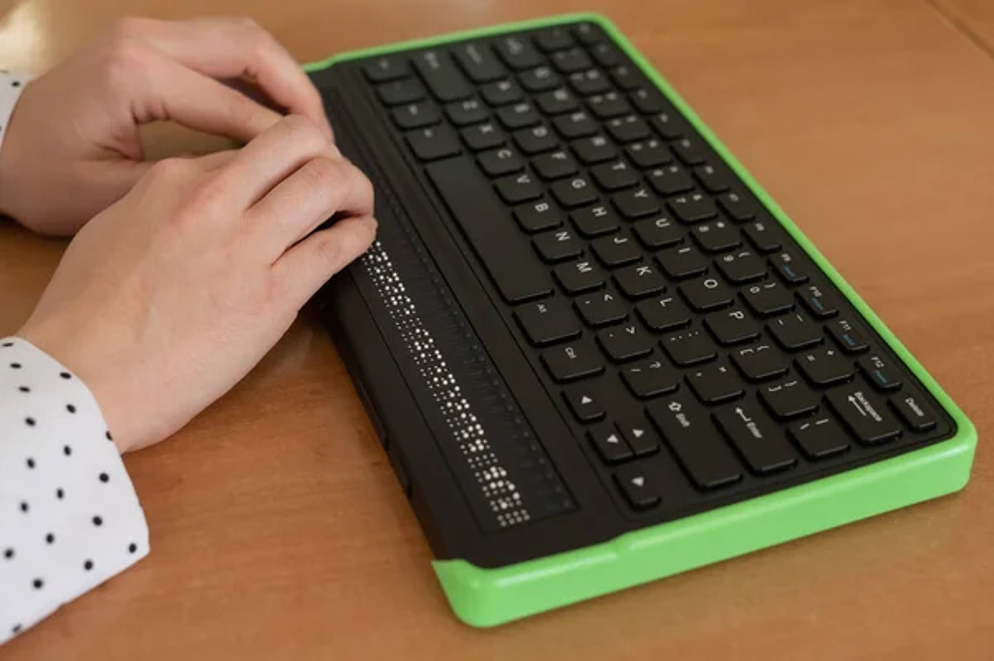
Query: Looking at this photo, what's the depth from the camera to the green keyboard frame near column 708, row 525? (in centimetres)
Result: about 66.7 centimetres
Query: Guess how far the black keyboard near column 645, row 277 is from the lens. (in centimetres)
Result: about 75.5 centimetres
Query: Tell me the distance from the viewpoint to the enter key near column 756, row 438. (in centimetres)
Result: about 69.1 centimetres
